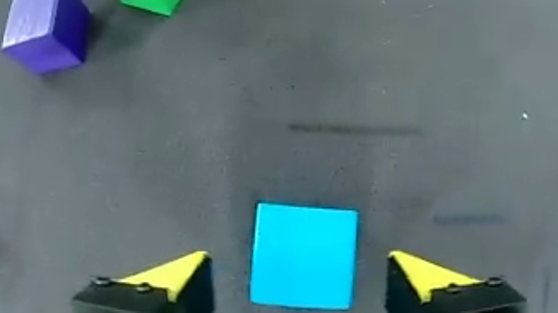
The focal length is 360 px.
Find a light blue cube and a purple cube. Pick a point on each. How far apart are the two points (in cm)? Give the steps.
Light blue cube: at (303, 247), depth ≈ 10.2 cm
Purple cube: at (48, 16), depth ≈ 11.4 cm
Gap in the image plane ≈ 13.2 cm
Depth gap = 11.4 - 10.2 = 1.2 cm
Straight-line distance = sqrt(gap in the image plane^2 + depth gap^2) = sqrt(13.2^2 + 1.2^2) = 13.3 cm
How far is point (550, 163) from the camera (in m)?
0.146
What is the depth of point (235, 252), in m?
0.127
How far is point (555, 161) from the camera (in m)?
0.146
